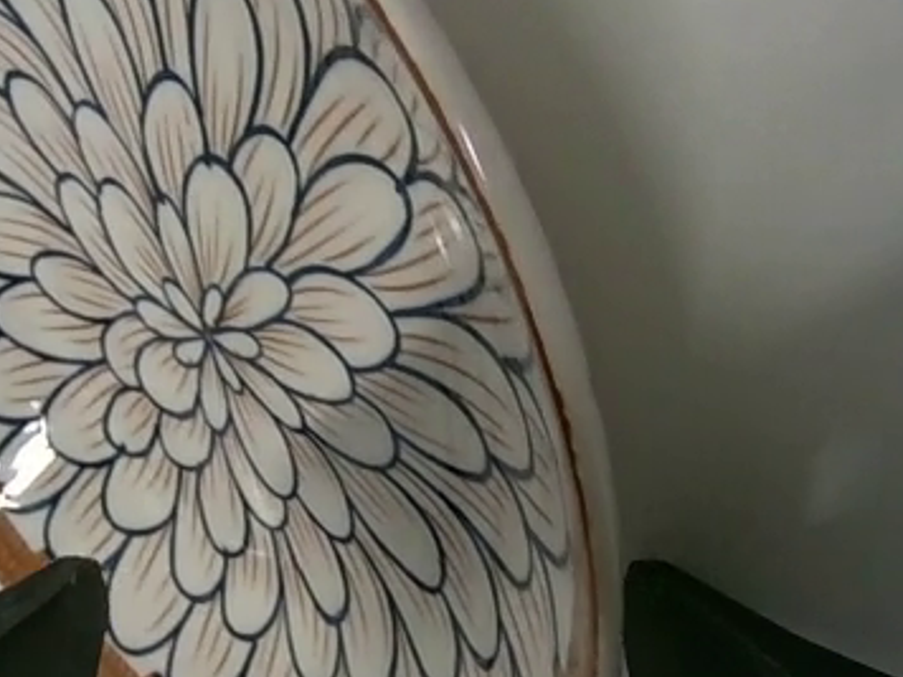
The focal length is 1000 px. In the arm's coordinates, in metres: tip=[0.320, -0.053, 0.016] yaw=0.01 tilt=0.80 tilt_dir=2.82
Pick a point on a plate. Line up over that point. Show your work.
Plate: pixel (178, 232)
Going straight down, the gripper lands at: (448, 518)
Error right in the picture: about -0.065 m
Error up in the picture: about 0.031 m
Picture right, in the arm's axes = (cos(yaw), sin(yaw)) = (cos(0.01), sin(0.01)) = (1.000, 0.010)
Picture up, in the arm's axes = (-sin(yaw), cos(yaw)) = (-0.010, 1.000)
Move = error right * picture right + error up * picture up = -0.065 * (1.000, 0.010) + 0.031 * (-0.010, 1.000) = (-0.065, 0.030) m
Goal = tip + move = (0.320, -0.053) + (-0.065, 0.030) = (0.255, -0.023) m
Length of the move = sqrt((-0.065)^2 + 0.030^2) = 0.072 m
Already lined up (within 0.02 m)? 0.072 >= 0.02, so no
